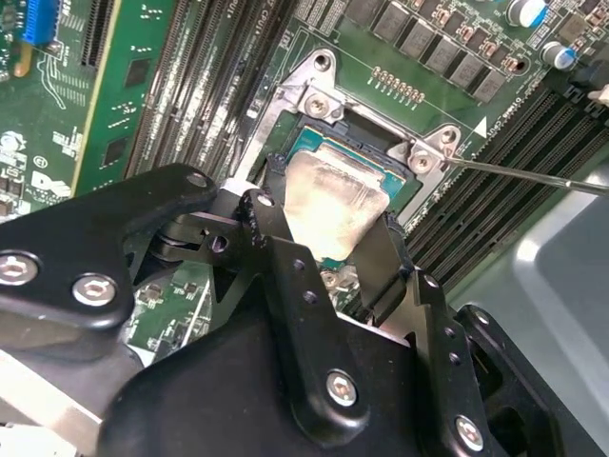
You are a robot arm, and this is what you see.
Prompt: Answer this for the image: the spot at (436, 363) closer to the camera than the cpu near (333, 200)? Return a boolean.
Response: true

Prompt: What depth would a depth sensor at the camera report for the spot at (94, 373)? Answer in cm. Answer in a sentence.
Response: The range from the camera to the spot at (94, 373) is 5.8 centimetres.

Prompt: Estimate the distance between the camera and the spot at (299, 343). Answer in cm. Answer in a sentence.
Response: The spot at (299, 343) has a depth from the camera of 6.7 centimetres.

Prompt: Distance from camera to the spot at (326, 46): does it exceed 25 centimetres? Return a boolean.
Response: false

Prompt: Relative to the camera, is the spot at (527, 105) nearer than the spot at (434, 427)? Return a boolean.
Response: false

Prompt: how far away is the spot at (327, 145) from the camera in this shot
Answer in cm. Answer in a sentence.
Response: The z-distance from the camera to the spot at (327, 145) is 13.8 centimetres.

